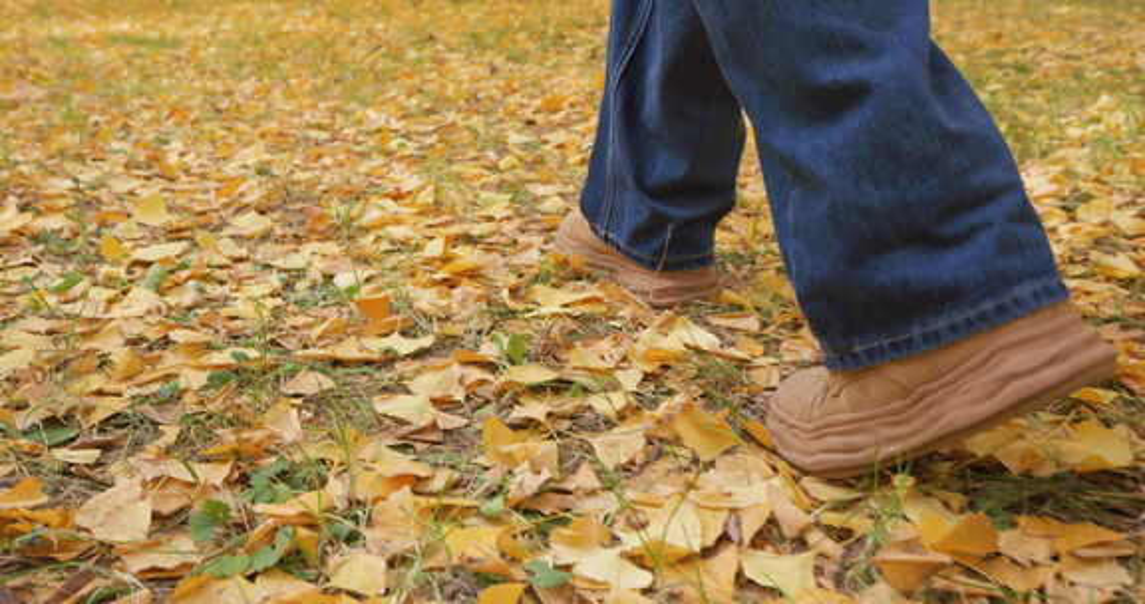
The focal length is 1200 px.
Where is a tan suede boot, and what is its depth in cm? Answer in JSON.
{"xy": [935, 396], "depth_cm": 96.4}
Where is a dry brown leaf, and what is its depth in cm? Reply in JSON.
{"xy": [118, 513], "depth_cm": 100.0}
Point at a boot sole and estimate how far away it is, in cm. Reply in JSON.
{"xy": [984, 426], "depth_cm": 94.0}
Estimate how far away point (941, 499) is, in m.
1.026
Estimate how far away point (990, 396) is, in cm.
92.9
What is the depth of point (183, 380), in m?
1.241
